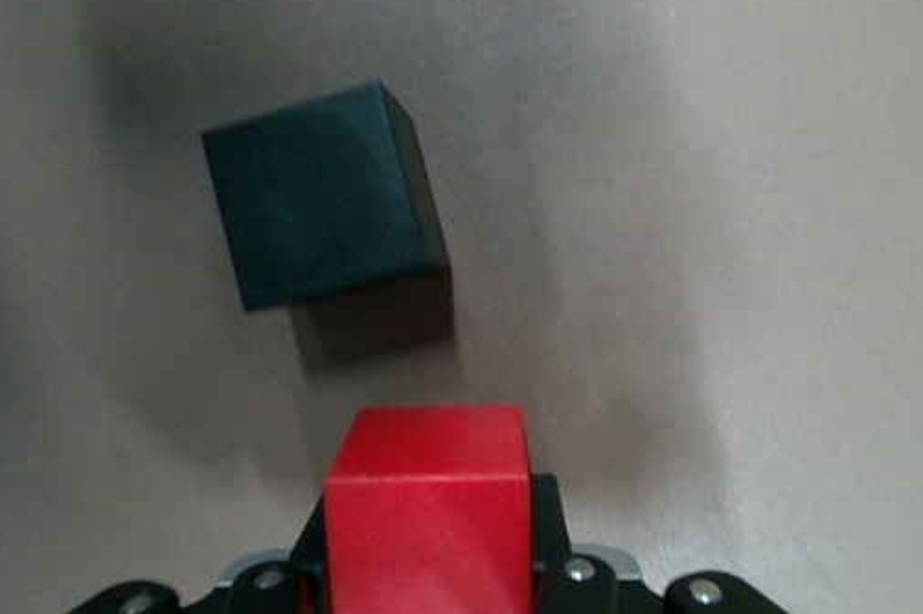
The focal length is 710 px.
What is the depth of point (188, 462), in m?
0.165
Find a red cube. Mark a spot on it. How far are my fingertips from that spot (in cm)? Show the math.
Where the fingertips would meet: at (441, 513), depth ≈ 16.4 cm
Red cube: at (429, 523), depth ≈ 11.8 cm
Forward = object depth − fingertip depth = 11.8 − 16.4 = -4.6 cm
Right of the fingertips ≈ 0.1 cm
Down from the fingertips ≈ -1.5 cm
Straight-line distance = √(forward² + right² + down²) = √((-4.6)² + 0.1² + (-1.5)²) = 4.8 cm
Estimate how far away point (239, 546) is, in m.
0.163
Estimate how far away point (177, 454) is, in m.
0.165
